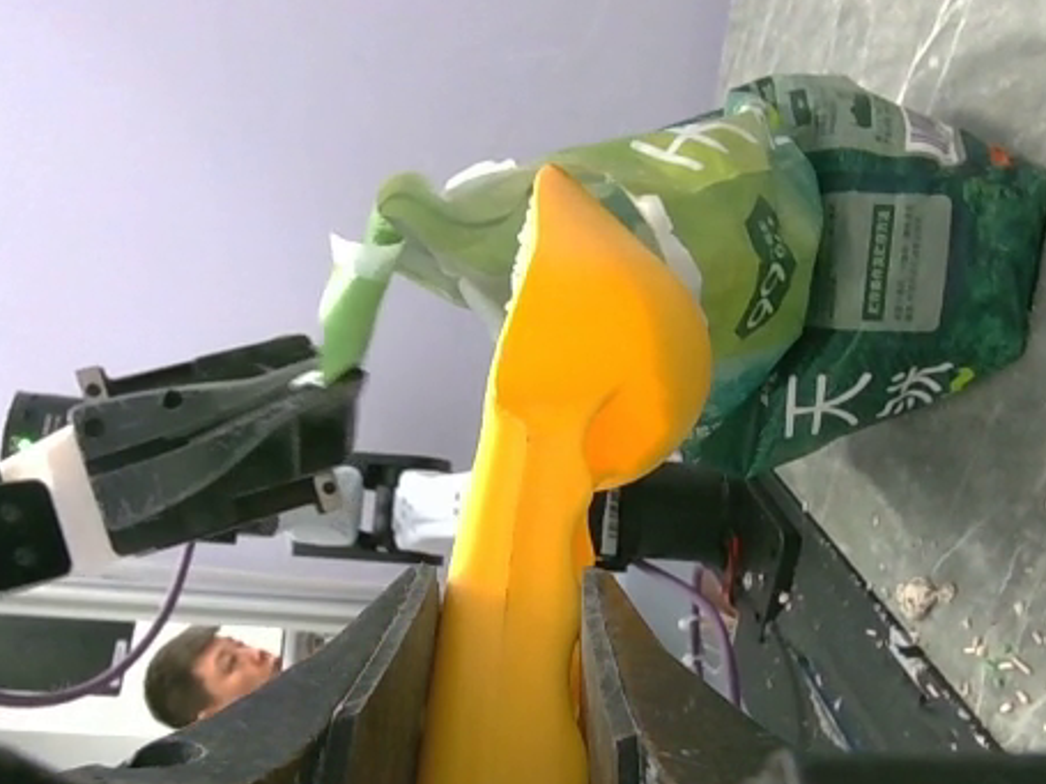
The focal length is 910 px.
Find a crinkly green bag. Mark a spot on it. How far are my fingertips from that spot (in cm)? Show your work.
Where the fingertips would meet: at (510, 581), depth ~ 14.9 cm
Crinkly green bag: at (932, 210), depth ~ 29.3 cm
Ahead = object depth - fingertip depth = 29.3 - 14.9 = 14.4 cm
Right of the fingertips ~ 13.2 cm
Down from the fingertips ~ -10.3 cm
Straight-line distance = sqrt(ahead**2 + right**2 + down**2) = sqrt(14.4**2 + 13.2**2 + (-10.3)**2) = 22.1 cm
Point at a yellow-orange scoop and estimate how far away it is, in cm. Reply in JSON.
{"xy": [601, 371], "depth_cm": 18.8}
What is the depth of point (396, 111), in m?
0.743
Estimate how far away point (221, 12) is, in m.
0.710
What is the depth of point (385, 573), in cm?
87.3
